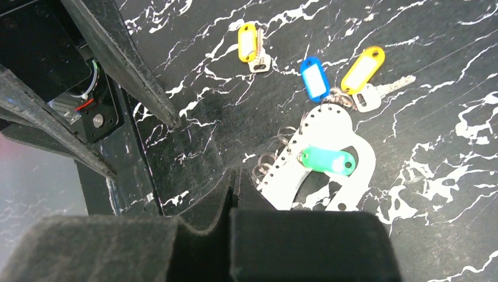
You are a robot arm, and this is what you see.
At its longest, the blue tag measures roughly 4.7 centimeters.
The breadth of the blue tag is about 2.1 centimeters.
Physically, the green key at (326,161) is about 5.0 centimeters in length.
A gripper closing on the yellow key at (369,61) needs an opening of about 2.0 centimeters.
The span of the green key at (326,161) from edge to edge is 2.0 centimeters.
